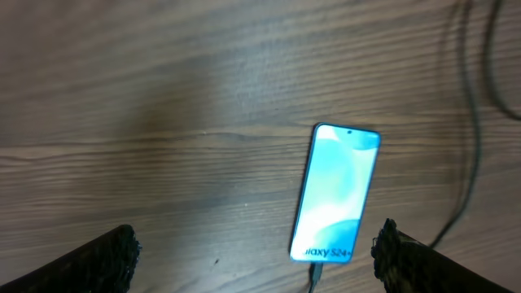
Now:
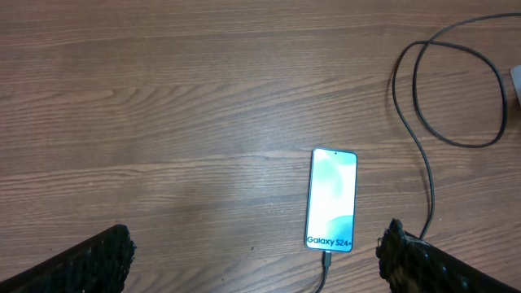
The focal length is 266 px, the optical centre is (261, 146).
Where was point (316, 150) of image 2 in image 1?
[320, 127]
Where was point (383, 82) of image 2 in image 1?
[444, 10]
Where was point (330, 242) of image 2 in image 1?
[324, 252]
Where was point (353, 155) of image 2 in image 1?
[375, 135]
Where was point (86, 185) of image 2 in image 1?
out of view
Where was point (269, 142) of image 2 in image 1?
[245, 112]
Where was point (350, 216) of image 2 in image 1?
[355, 219]
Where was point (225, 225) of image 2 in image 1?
[178, 235]
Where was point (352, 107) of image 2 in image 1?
[386, 53]
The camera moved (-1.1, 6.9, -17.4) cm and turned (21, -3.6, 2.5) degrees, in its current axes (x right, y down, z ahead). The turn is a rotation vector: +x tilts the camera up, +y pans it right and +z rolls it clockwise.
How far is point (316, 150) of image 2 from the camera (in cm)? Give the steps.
Same point in image 1: (320, 127)
Lens distortion: small
Corrected for the turn = (320, 127) rotated by (-21, 3.6, -2.5) degrees = (342, 224)
Parallax in y = 224 − 150 = 74 px
Pixels from centre = 224 − 146 = 78 px
Depth = (focal length × move down − pixels from centre × move ahead) ÷ parallax = (266 × 6.9 − 78 × (-17.4)) ÷ 74 = (1835.4 − (-1357.2)) ÷ 74 = 3192.6 ÷ 74 = 43.1 cm
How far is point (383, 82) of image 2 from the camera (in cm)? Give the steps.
Same point in image 1: (444, 10)
Lens distortion: small
Corrected for the turn = (444, 10) rotated by (-21, 3.6, -2.5) degrees = (443, 107)
Parallax in x = 443 − 383 = 60 px
Pixels from centre = 443 − 261 = 182 px
Depth = (focal length × move right − pixels from centre × move ahead) ÷ parallax = (266 × (-1.1) − 182 × (-17.4)) ÷ 60 = (-292.6 − (-3166.8)) ÷ 60 = 2874.2 ÷ 60 = 47.9 cm
